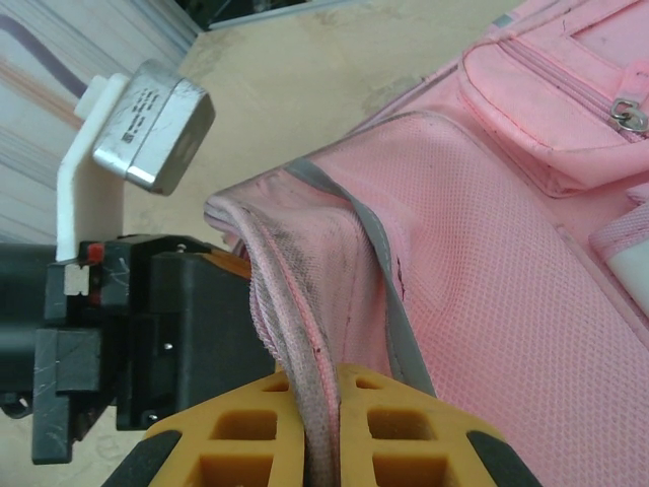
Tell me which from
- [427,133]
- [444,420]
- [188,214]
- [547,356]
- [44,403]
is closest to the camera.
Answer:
[444,420]

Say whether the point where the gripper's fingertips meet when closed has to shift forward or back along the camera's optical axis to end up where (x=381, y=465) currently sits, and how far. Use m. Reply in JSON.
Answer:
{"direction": "back", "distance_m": 0.034}

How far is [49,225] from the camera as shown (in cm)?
62.8

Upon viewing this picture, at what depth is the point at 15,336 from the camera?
0.125 metres

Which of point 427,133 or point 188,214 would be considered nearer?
point 427,133

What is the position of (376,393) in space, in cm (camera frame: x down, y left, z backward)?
(2.9, -1.0, -7.7)

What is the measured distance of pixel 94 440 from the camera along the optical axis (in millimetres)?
410

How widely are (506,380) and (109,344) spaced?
12.9 cm

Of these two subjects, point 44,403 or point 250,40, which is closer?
point 44,403

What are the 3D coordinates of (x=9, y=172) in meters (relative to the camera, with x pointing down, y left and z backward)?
(-0.102, 0.464, -0.574)

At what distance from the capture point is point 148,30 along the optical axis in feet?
2.203

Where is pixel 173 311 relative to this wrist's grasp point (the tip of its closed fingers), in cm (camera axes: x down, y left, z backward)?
(-1.5, 4.7, -2.4)

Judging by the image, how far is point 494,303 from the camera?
0.495ft

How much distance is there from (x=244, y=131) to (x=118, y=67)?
1.107 feet

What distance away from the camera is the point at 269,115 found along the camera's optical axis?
47.1cm

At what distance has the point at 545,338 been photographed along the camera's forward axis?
0.144 m

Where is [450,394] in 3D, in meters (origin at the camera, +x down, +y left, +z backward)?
(0.054, -0.044, -0.141)

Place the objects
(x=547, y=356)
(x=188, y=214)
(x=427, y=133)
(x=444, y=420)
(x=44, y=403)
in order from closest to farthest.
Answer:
(x=444, y=420) → (x=44, y=403) → (x=547, y=356) → (x=427, y=133) → (x=188, y=214)

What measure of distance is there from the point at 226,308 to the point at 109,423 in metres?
0.388

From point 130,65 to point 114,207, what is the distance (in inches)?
26.10

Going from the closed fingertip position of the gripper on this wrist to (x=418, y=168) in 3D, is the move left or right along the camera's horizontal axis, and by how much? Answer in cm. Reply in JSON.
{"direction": "right", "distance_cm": 4.2}

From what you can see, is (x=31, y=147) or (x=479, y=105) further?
(x=31, y=147)

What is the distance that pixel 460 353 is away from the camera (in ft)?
0.478

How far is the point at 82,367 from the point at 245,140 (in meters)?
0.406

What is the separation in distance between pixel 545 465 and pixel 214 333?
0.115m

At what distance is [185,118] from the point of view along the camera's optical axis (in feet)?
0.394

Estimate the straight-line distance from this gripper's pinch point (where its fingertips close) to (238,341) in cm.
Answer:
3.9
